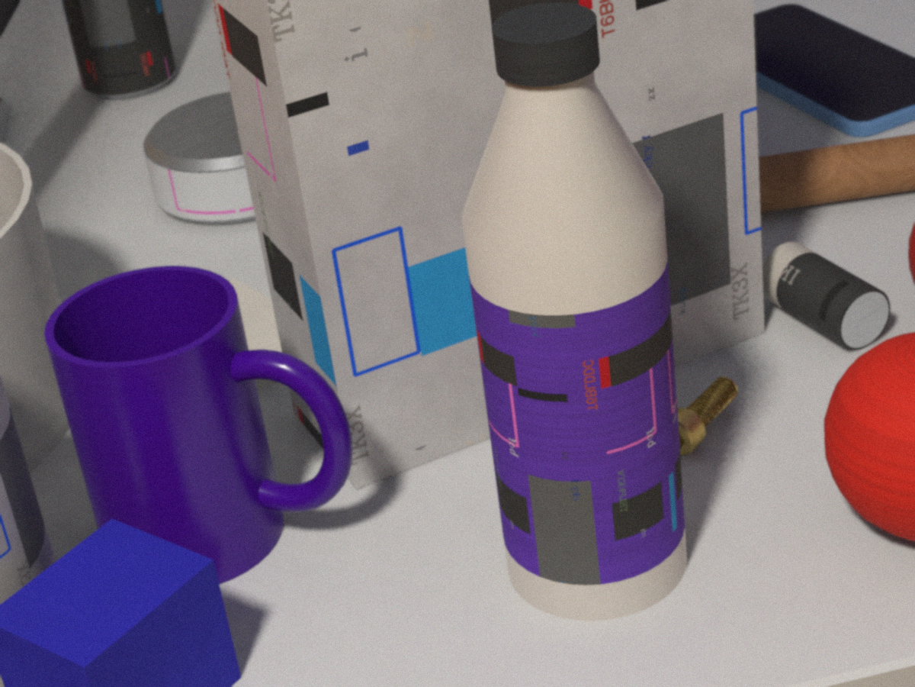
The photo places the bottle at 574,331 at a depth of five hundred thirty-nine millimetres.
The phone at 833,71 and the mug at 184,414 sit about four hundred forty-nine millimetres from each other.
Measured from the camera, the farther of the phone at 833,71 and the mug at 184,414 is the phone.
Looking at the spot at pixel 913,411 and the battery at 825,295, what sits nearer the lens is the spot at pixel 913,411.
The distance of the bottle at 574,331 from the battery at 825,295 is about two hundred two millimetres.
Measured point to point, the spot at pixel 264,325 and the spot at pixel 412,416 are one hundred twenty-three millimetres apart.
